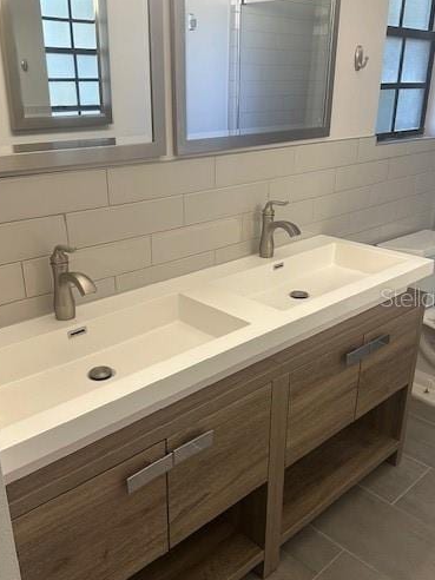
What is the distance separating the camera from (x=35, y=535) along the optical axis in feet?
3.30

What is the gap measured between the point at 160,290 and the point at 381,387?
2.86 feet

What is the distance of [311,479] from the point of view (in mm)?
1937

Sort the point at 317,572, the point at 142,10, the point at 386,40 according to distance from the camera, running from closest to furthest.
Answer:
the point at 142,10, the point at 317,572, the point at 386,40

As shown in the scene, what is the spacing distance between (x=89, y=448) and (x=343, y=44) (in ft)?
5.72

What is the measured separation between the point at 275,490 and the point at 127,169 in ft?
3.34

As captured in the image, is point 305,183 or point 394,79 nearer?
point 305,183

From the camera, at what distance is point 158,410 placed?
115 cm

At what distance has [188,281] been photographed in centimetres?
170

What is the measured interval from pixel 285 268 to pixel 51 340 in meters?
0.90

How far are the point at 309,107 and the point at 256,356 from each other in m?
1.11

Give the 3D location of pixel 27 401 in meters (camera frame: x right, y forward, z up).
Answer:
(-0.43, 1.21, -0.25)

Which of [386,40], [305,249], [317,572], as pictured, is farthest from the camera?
[386,40]

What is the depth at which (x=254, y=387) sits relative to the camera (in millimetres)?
1377

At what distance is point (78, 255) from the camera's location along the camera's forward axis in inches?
57.3

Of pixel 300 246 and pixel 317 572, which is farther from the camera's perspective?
pixel 300 246

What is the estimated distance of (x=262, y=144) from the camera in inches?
72.7

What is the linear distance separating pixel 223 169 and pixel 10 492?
117 cm

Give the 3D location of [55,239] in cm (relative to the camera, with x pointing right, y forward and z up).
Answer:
(-42, 140, 13)

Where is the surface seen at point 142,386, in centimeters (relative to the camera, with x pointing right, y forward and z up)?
(-15, 107, -19)

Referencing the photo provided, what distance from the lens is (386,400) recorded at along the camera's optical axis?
213 cm

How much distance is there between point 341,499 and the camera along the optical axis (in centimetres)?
204

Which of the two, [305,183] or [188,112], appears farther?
[305,183]
